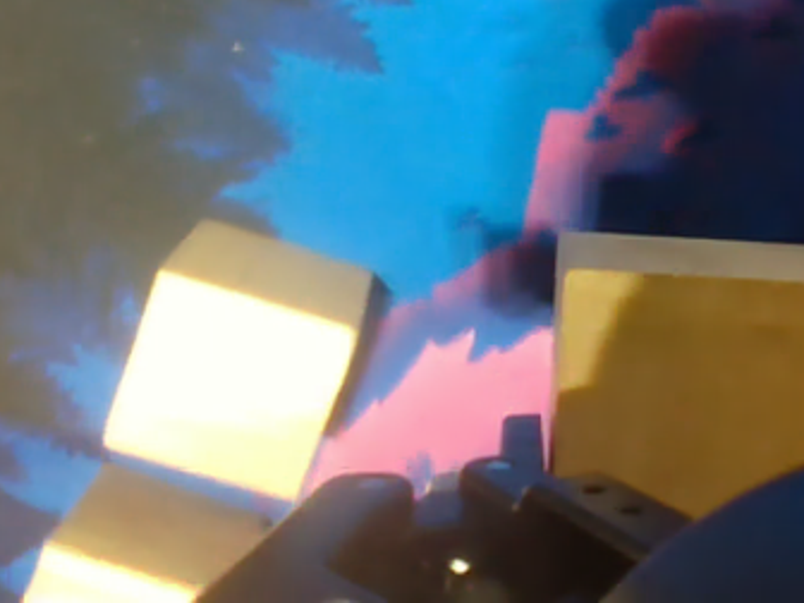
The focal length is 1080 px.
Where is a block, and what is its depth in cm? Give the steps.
Pixel: (228, 396)
Endpoints: (205, 475), (283, 242)
Apparent size = √((283 − 205)² + (475 − 242)²) = 246 px
Physical size ≈ 7.9 cm
Depth = focal length × physical size / apparent size = 1080 × 7.9 / 246 = 34.7 cm
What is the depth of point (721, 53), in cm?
37.2
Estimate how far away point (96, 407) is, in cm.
38.1
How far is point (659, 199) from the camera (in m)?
0.38
